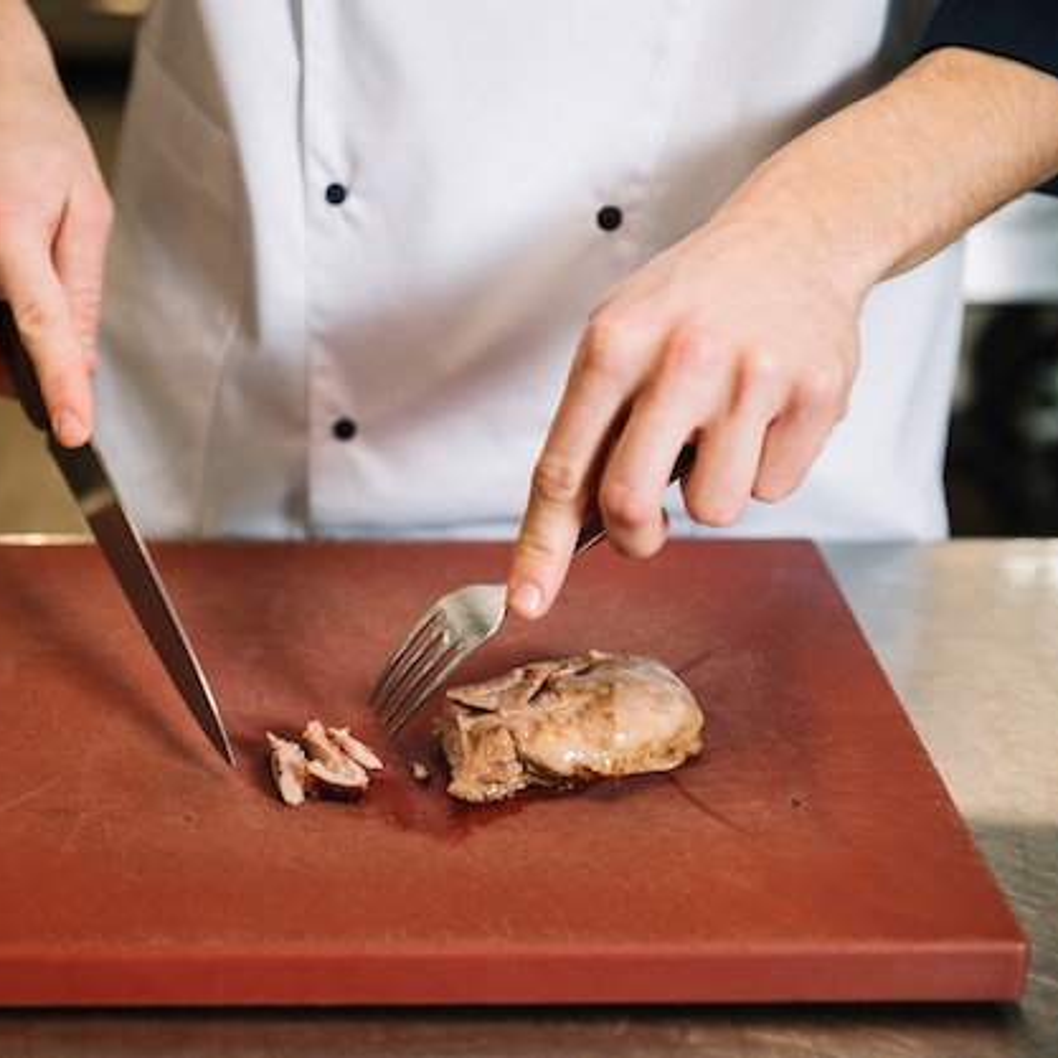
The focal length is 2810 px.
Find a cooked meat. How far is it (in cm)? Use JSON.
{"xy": [567, 724], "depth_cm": 109.7}
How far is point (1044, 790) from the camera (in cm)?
113.4
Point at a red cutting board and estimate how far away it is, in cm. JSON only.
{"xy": [389, 896], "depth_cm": 102.1}
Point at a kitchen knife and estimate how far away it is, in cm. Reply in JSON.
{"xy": [112, 539], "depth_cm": 117.3}
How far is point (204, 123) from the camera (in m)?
1.374
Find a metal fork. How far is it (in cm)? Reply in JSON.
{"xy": [455, 635], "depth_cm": 115.7}
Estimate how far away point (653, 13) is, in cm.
128.8
